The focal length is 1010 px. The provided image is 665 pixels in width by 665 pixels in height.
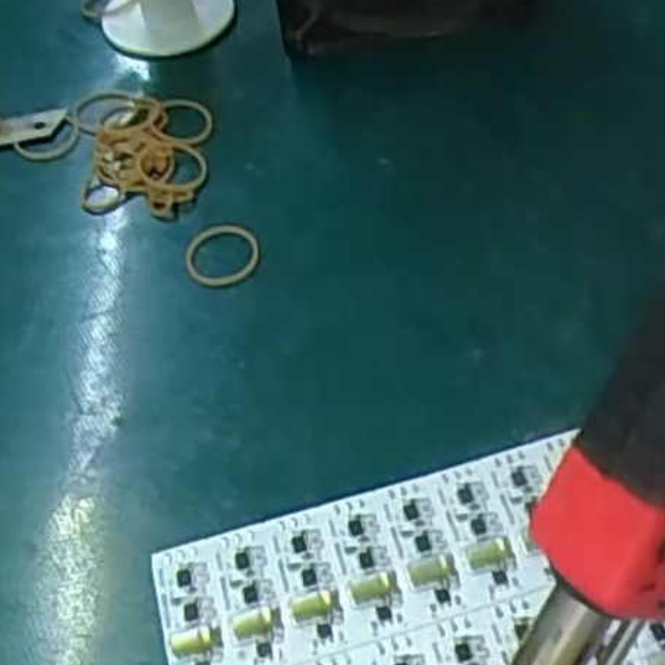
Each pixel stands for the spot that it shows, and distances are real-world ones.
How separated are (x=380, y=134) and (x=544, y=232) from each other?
0.286 ft

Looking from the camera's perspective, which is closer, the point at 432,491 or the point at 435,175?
the point at 432,491

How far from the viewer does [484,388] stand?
34.9 centimetres

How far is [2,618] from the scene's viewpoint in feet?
1.02

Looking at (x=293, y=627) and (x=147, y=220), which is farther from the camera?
(x=147, y=220)

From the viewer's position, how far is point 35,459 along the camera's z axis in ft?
1.13

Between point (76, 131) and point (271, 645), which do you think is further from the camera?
point (76, 131)

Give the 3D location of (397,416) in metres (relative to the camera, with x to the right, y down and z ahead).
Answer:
(0.022, 0.029, 0.345)

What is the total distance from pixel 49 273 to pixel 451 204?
16.3 centimetres

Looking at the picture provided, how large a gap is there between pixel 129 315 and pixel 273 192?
8.1 centimetres

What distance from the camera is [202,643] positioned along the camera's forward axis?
295mm

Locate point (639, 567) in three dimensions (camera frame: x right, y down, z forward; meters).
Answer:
(0.056, 0.042, 0.184)

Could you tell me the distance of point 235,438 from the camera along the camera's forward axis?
34.3 centimetres

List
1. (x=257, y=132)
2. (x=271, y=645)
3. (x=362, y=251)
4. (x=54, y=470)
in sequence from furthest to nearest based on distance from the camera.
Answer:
(x=257, y=132)
(x=362, y=251)
(x=54, y=470)
(x=271, y=645)

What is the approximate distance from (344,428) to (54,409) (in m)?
0.10

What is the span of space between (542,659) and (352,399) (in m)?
0.15

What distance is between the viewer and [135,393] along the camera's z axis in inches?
14.06

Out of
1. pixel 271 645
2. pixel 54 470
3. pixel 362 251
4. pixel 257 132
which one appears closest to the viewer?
pixel 271 645

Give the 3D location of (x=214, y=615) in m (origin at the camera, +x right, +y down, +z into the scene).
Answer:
(-0.035, 0.083, 0.302)

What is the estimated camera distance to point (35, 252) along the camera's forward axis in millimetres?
405

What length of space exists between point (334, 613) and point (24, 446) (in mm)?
123

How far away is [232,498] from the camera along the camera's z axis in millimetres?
329

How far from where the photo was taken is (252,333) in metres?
0.37
